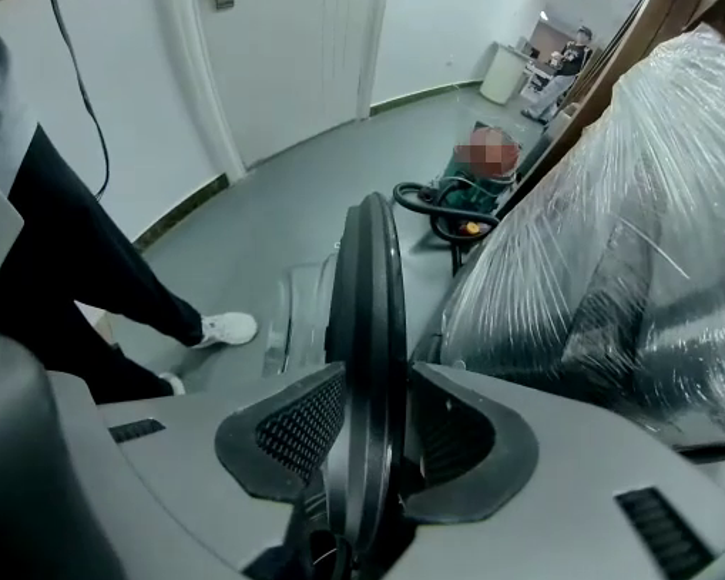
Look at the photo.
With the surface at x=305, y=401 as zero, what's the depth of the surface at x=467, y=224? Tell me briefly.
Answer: Close to 82.6 centimetres.
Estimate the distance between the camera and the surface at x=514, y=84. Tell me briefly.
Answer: 161.0 centimetres.
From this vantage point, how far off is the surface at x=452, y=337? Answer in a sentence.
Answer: That's 52.6 centimetres.
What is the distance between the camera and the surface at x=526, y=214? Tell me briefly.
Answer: Estimated at 44.9 centimetres.
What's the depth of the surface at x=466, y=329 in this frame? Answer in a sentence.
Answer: The surface at x=466, y=329 sits about 47.2 centimetres away.
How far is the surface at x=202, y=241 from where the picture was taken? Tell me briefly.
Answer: Depth: 85.7 centimetres.
